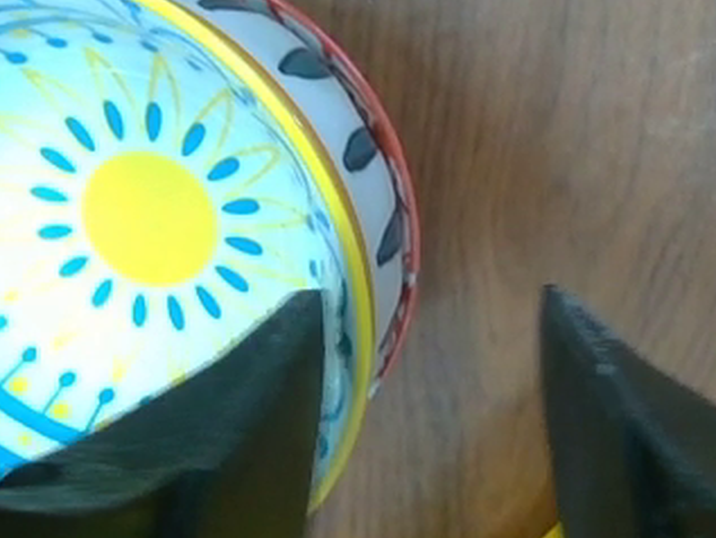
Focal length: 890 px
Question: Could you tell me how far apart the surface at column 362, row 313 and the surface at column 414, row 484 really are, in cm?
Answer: Approximately 12.6 cm.

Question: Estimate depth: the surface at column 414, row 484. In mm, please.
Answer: Approximately 254 mm.

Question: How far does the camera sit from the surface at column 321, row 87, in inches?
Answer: Approximately 6.0 in.

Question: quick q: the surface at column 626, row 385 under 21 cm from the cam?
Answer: Yes.

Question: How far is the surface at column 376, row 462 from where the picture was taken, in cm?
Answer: Approximately 25.5 cm.

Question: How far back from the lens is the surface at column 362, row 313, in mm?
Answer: Approximately 142 mm.

